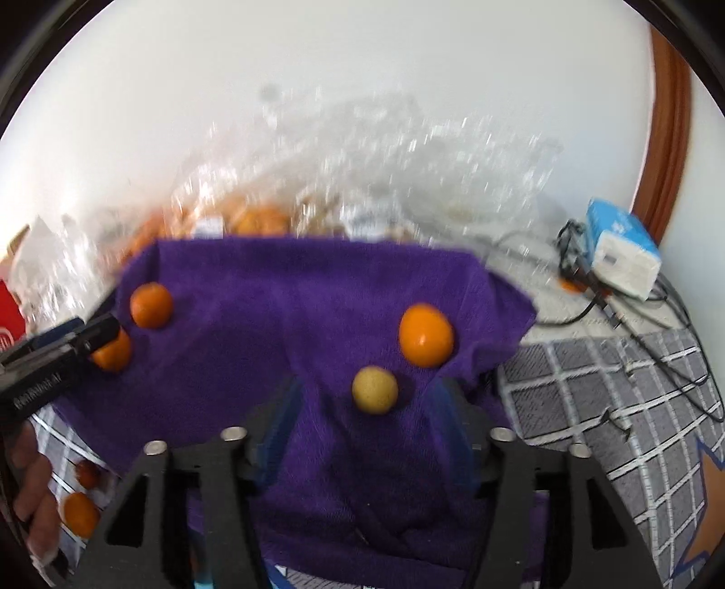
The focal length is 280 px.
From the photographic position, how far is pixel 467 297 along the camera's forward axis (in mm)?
174

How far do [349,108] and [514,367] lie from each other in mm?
304

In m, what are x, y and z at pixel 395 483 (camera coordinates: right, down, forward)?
(0.013, 0.085, 0.116)

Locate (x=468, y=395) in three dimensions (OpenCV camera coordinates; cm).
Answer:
(5.0, 4.4, 12.9)

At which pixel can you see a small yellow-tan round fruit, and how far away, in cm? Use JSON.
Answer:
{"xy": [375, 390], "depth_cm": 13.6}

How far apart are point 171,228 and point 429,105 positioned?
34.3cm

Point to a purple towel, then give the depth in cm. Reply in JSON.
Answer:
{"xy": [254, 317], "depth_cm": 19.7}

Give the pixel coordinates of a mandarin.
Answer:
[111, 351]

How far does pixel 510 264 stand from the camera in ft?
0.785

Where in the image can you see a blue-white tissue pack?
(623, 256)

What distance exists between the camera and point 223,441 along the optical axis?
6.7 centimetres

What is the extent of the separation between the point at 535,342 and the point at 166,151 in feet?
1.656

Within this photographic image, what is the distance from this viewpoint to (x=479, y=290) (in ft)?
0.567

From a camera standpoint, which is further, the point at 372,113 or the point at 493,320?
the point at 372,113

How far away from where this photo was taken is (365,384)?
139mm

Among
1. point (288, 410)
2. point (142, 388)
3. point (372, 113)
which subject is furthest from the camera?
point (372, 113)

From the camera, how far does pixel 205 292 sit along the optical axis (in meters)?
0.221

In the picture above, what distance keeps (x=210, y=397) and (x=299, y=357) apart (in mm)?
65

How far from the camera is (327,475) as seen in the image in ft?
0.391

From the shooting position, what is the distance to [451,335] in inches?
6.09

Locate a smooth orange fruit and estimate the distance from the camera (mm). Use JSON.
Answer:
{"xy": [425, 334], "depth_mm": 153}

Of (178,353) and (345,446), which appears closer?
(345,446)
